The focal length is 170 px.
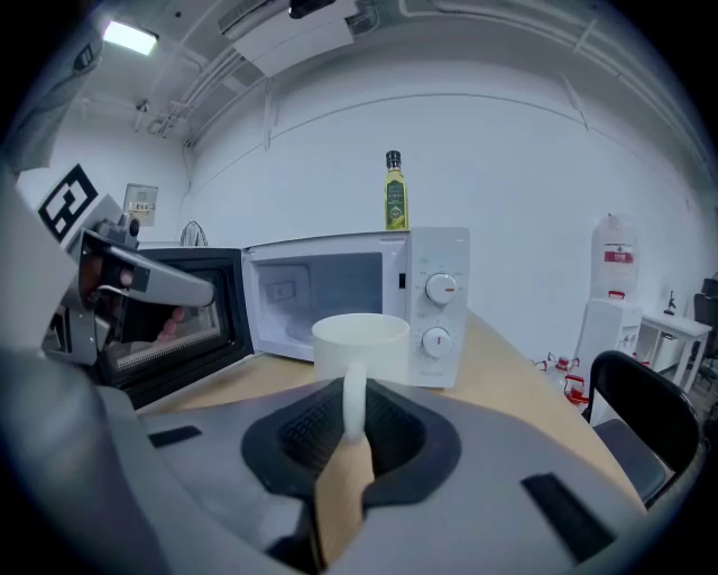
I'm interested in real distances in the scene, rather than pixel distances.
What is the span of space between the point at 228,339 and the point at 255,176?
1.49m

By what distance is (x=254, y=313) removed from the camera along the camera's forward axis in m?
0.34

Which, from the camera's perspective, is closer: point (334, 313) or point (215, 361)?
point (215, 361)

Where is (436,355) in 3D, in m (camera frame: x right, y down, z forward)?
(0.107, 0.086, 0.211)

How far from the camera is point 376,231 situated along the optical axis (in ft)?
0.81

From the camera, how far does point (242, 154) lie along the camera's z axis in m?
1.16

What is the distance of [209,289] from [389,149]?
112.8 centimetres

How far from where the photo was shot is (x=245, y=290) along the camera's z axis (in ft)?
1.07

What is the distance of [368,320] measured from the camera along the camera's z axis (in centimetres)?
15.4

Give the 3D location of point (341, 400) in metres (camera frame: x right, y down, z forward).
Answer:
(-0.010, 0.065, 0.091)

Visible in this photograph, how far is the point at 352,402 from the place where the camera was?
0.298 ft

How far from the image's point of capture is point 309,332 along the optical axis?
37.9 cm

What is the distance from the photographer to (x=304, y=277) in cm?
55.6

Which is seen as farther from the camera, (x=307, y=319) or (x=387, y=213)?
(x=307, y=319)

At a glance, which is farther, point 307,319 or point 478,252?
point 478,252

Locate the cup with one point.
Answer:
(360, 343)

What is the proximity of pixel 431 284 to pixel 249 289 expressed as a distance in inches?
13.73

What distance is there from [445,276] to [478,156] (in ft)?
3.40
